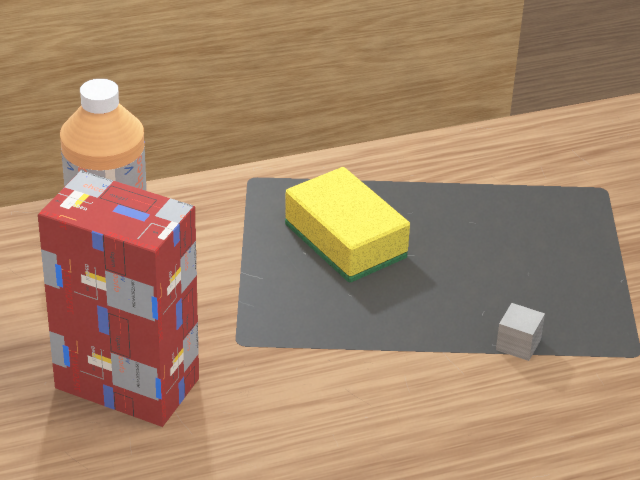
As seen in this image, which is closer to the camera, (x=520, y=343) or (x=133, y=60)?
(x=520, y=343)

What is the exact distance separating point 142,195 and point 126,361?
0.124 meters

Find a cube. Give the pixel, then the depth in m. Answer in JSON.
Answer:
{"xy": [520, 331], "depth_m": 1.264}

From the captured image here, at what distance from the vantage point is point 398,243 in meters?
1.352

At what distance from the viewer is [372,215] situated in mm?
1353

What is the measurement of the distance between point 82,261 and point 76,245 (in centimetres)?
1.3

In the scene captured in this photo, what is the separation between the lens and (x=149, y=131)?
1780mm

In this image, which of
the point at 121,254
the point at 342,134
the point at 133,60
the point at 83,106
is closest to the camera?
the point at 121,254

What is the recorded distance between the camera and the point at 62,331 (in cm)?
119.5

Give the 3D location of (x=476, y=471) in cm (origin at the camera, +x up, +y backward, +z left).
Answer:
(-16.7, -118.6, -11.3)

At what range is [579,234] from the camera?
140.2 centimetres

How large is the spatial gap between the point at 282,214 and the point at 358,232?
0.330 ft

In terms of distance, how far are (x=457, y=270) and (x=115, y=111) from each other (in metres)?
0.308

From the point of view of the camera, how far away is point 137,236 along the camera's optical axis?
111.7 centimetres

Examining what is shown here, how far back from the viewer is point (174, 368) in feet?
3.930

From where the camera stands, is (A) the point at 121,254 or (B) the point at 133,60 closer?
(A) the point at 121,254

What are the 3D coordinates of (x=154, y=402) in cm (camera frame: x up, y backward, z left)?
(-11.8, -119.7, 12.0)

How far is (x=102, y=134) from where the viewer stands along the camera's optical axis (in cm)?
130.9
